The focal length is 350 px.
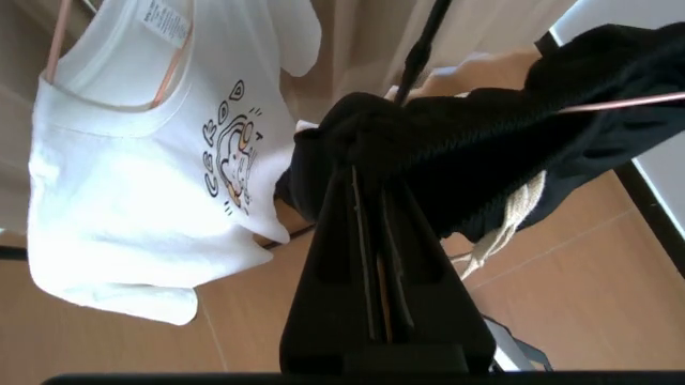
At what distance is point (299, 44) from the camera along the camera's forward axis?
22.86 inches

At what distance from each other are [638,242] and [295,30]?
1512 mm

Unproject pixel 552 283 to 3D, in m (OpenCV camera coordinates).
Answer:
(0.788, 0.345, 1.296)

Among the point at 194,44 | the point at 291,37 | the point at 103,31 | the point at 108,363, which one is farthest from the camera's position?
the point at 108,363

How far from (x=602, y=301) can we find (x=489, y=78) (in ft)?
3.10

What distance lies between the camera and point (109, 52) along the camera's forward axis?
0.28m

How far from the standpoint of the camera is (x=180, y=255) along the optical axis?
44.7 cm

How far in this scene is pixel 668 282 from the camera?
1290mm

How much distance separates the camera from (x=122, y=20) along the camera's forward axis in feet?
0.93

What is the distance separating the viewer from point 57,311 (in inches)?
45.49

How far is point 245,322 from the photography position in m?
1.16

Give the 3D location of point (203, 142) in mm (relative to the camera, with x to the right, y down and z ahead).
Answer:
(-171, -61, 439)

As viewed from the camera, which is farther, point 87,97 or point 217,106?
point 217,106

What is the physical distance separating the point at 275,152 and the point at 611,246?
4.487 ft

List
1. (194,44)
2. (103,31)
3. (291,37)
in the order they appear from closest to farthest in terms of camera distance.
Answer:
(103,31) < (194,44) < (291,37)

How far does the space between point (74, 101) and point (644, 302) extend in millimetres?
1723

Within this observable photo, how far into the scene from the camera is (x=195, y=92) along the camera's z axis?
39.2 centimetres

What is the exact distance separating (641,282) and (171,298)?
5.227 feet

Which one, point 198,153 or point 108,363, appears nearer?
point 198,153

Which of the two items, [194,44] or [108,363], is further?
[108,363]

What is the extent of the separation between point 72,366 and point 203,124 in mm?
1181

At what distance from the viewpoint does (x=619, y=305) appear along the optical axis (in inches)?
50.11

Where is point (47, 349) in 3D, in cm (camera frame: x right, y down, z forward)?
(-95.4, 51.5, 113.2)
